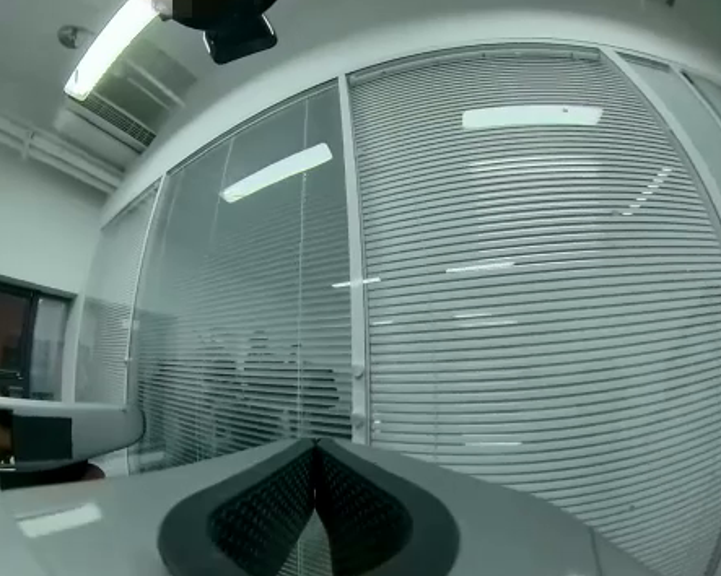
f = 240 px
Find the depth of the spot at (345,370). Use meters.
0.498 meters
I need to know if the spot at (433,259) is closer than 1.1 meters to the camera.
yep
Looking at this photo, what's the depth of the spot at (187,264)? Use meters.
0.749 meters
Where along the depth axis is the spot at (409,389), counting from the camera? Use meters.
0.445 meters
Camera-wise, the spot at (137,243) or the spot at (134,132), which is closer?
the spot at (137,243)
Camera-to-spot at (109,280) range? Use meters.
0.960 meters
